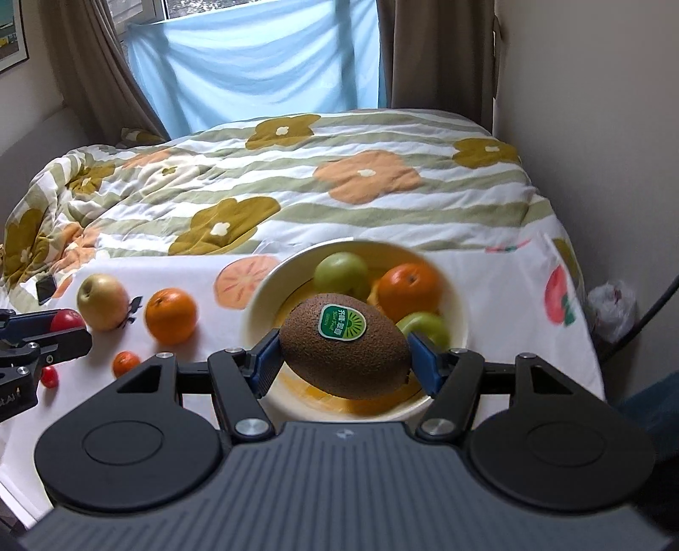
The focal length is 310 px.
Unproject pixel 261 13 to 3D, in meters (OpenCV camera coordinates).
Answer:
(-0.379, -1.141, 1.098)

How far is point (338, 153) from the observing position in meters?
0.940

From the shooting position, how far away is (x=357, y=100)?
1.434 metres

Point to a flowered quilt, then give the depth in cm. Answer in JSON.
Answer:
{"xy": [296, 186], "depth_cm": 81.6}

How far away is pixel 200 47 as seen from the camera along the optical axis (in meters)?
1.179

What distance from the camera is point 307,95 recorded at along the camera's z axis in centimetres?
140.1

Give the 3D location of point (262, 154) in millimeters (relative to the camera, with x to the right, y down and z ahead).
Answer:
(-271, -355, 1000)

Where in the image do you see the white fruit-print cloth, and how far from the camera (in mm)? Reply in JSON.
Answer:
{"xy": [509, 296], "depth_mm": 301}

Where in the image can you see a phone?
[46, 288]

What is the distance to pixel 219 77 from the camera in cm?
130.1

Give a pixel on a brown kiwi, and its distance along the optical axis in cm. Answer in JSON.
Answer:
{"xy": [343, 346], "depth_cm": 11.7}

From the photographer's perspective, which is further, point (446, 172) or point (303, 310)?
point (446, 172)

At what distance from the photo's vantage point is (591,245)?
0.696 m

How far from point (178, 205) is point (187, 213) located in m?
0.071

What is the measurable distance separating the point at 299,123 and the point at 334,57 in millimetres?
491

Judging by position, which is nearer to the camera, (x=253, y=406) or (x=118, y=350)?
(x=253, y=406)

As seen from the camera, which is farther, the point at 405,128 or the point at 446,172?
the point at 405,128

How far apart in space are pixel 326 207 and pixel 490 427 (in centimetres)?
71.0

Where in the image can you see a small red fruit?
(49, 377)

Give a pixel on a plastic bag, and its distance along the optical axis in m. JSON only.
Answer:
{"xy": [611, 309], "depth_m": 0.544}

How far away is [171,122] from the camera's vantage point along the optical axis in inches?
56.67

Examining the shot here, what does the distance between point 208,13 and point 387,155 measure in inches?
46.17

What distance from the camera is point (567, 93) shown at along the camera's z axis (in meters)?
0.669
